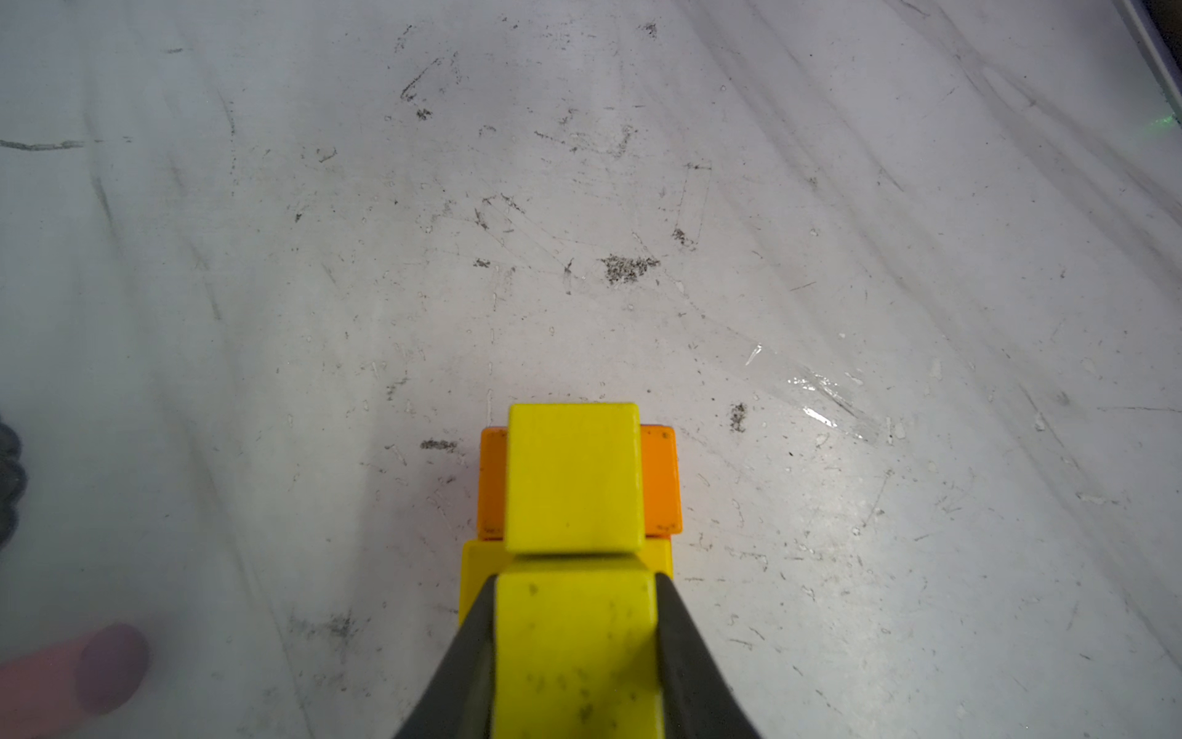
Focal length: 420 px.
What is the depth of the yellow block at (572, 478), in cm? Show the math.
Real size ≈ 2.9 cm
Endpoints: (506, 479), (641, 478)
Size in pixels = √((641 - 506)² + (479 - 478)²) = 135 px
Depth = focal length · real size / size in pixels = 420 · 2.9 / 135 = 9.0 cm
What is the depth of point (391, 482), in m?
0.175
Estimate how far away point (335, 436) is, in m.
0.180
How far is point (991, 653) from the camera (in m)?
0.161
